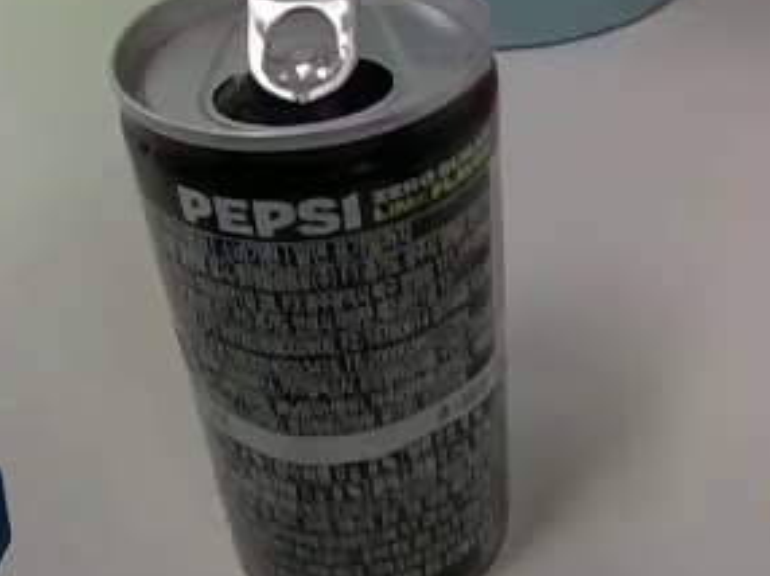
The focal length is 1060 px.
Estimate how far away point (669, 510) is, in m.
0.198
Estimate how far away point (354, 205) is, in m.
0.129
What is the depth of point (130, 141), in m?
0.138
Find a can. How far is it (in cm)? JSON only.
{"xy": [321, 181], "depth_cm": 12.7}
